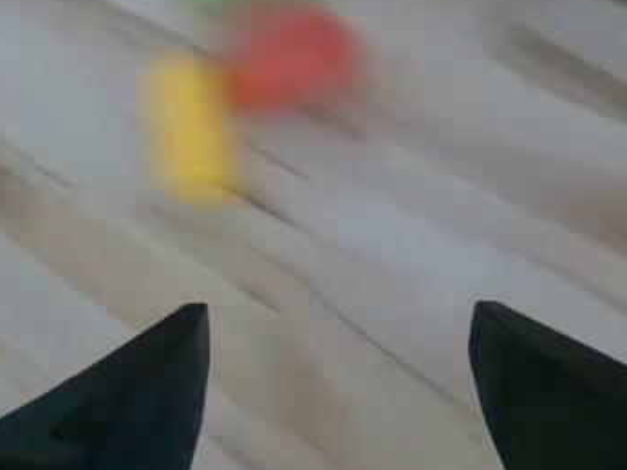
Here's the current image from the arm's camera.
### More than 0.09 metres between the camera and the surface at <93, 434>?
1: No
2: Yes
1

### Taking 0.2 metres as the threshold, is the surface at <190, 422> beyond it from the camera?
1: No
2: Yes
1

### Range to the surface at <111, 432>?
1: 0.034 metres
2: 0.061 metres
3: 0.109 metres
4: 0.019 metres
2

